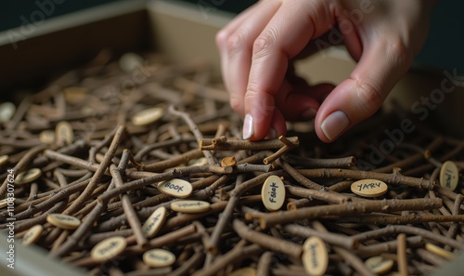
From where the picture was taken, the small stick located at (x=349, y=210) is about 0.444 m away.
Based on the photo, the length of the small stick located at (x=349, y=210) is estimated at 0.100 m.
The overall length of the oval wooden token located at (x=189, y=206) works out to 0.021 m.
The picture puts the oval wooden token located at (x=189, y=206) at a depth of 0.447 m.
